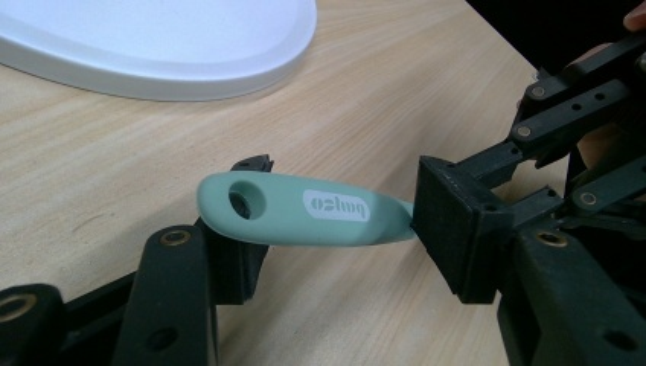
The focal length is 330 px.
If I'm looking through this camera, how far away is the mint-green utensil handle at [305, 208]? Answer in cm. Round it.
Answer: Around 8 centimeters.
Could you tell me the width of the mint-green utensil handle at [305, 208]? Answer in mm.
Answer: Around 16 millimeters.
